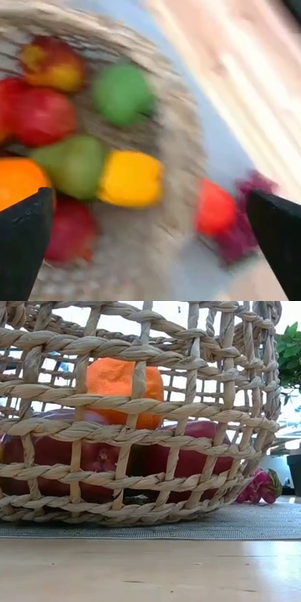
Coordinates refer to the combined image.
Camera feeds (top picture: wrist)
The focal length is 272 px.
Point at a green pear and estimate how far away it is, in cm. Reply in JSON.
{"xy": [73, 163], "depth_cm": 30.7}
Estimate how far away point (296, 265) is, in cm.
8.0
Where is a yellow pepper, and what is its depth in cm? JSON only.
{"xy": [130, 177], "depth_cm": 31.7}
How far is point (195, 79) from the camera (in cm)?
43.1
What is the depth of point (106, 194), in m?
0.317
